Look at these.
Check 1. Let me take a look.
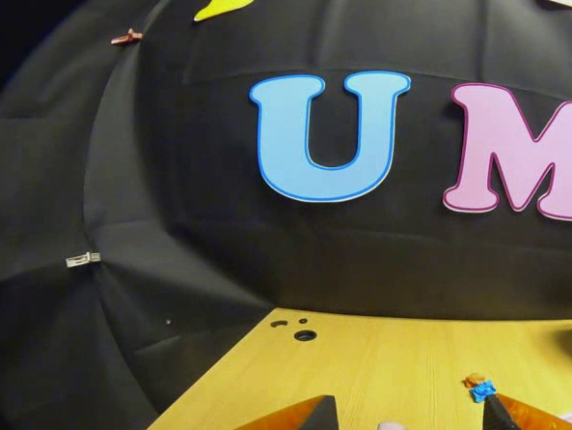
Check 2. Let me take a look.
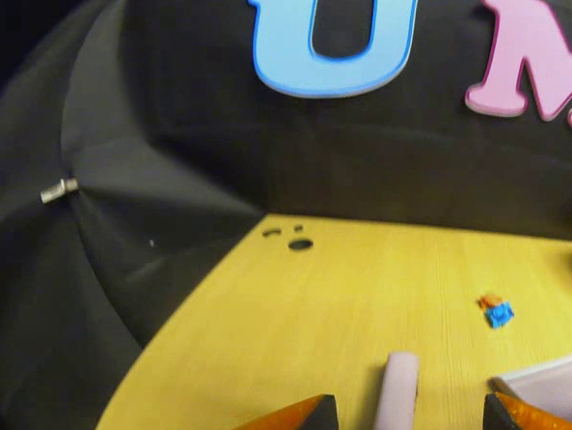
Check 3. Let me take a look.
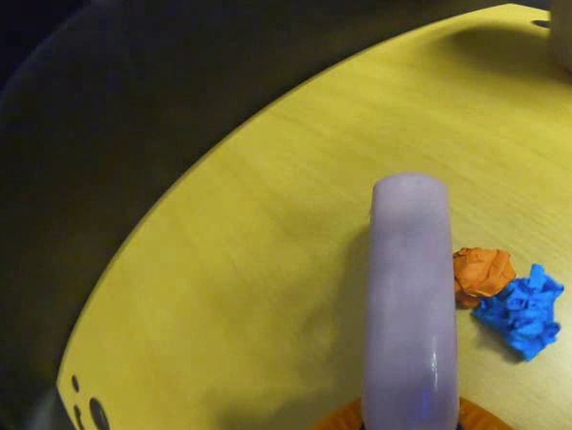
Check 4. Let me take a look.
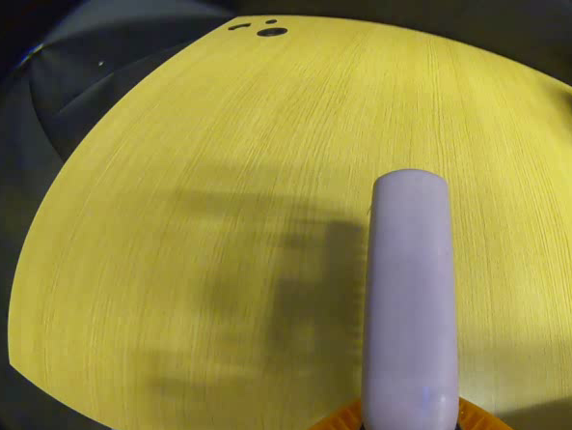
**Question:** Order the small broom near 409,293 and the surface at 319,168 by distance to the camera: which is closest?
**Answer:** the small broom near 409,293

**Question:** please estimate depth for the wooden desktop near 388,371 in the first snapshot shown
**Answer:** roughly 470 mm

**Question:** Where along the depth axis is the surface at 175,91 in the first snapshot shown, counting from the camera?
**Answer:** roughly 747 mm

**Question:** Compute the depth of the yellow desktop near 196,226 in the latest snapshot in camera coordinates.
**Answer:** roughly 244 mm

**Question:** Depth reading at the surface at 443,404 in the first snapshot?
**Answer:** roughly 339 mm

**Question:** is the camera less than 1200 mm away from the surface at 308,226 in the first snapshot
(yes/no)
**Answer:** yes

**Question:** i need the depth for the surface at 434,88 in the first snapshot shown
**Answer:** roughly 519 mm

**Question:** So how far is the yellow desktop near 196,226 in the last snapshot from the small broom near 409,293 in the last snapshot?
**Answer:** roughly 185 mm

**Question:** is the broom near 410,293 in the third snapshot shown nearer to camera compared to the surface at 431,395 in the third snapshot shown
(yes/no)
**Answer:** no

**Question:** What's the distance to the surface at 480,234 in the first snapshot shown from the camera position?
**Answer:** roughly 538 mm

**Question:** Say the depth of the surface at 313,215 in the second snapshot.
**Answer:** roughly 717 mm

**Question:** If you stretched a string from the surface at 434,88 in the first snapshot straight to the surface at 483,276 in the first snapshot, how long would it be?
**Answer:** roughly 471 mm

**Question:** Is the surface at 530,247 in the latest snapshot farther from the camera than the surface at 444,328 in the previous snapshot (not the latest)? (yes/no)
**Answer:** yes

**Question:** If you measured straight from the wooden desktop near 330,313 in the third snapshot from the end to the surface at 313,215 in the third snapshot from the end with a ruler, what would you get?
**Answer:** roughly 325 mm

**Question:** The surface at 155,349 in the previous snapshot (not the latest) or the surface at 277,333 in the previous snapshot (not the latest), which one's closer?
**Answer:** the surface at 277,333 in the previous snapshot (not the latest)

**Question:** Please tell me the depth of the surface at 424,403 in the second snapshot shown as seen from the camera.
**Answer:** roughly 249 mm

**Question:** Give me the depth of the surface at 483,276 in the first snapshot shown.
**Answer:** roughly 550 mm

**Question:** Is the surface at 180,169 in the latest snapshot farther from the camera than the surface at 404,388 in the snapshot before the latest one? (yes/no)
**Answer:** yes

